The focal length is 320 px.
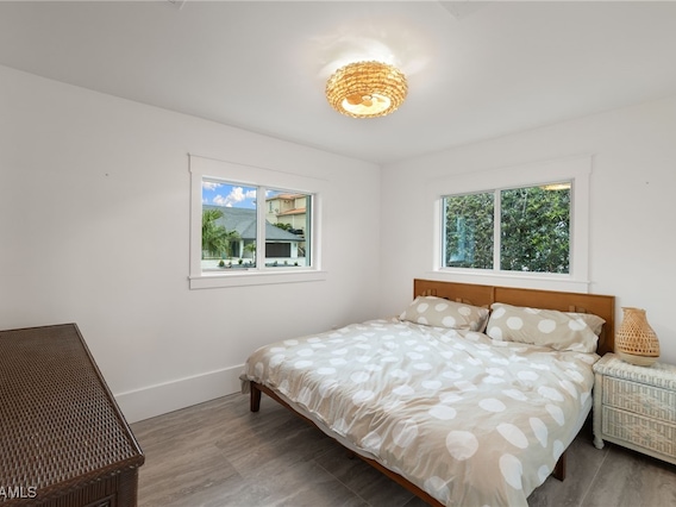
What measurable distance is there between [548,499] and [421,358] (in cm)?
97

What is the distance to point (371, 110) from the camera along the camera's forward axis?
2.13 m

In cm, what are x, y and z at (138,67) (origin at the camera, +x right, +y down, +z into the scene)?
(-126, -118, 203)

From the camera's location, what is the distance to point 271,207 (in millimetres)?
3495

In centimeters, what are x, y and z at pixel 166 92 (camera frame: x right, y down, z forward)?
(-126, -118, 234)

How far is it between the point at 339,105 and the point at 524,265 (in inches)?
96.0

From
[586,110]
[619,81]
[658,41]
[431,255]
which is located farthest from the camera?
[431,255]

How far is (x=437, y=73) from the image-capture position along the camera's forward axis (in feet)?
6.73

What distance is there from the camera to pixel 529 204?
3.19 m

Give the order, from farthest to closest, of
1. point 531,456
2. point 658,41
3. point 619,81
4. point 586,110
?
point 586,110, point 619,81, point 658,41, point 531,456

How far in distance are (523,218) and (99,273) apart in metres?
3.76

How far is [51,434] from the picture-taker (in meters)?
0.80

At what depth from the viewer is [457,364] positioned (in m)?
2.25

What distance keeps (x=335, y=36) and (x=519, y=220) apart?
2551 mm

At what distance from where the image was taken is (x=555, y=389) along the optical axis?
1.86 m

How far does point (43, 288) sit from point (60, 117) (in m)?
1.19

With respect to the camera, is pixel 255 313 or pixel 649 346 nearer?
pixel 649 346

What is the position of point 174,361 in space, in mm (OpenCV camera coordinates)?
(-1386, 913, 2708)

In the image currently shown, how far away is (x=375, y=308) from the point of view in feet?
14.3

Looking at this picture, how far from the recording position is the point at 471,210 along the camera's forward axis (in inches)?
142

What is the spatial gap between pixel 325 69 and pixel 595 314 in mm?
2859

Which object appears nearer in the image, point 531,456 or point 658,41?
point 531,456

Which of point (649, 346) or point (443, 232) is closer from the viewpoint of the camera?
point (649, 346)
